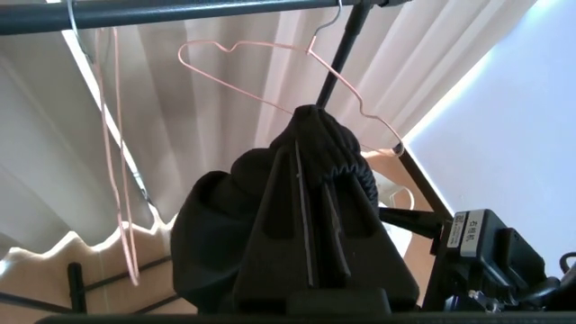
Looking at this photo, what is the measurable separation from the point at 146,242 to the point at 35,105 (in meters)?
0.835

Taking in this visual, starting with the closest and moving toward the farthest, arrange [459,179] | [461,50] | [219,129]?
[219,129], [461,50], [459,179]

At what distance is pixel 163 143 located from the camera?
92.3 centimetres

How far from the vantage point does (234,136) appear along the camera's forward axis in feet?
3.523

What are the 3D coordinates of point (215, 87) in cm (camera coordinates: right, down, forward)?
(-19.5, -20.7, 82.1)

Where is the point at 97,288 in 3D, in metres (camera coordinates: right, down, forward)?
(-0.757, 0.511, 1.172)

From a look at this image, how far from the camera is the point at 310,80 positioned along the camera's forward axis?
95.5cm

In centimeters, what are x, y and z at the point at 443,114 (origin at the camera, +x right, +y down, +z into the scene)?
(81.3, -24.3, 150.5)

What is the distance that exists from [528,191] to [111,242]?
179.9 centimetres

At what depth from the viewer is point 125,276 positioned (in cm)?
120.8

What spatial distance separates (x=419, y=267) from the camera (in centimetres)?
149.1

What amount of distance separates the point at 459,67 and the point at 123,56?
129.8cm

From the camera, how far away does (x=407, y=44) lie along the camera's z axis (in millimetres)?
984

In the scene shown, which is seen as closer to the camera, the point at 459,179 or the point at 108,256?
the point at 108,256

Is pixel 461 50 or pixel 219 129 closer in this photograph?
pixel 219 129

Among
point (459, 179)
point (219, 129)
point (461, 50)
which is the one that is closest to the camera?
point (219, 129)

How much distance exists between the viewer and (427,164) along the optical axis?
1.685 metres

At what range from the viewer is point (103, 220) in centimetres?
115.8

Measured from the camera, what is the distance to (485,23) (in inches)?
41.64

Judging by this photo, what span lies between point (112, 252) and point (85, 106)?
33.09 inches

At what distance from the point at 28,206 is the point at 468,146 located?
1.780 m

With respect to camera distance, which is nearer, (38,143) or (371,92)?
(38,143)

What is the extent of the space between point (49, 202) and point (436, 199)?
1.769 metres
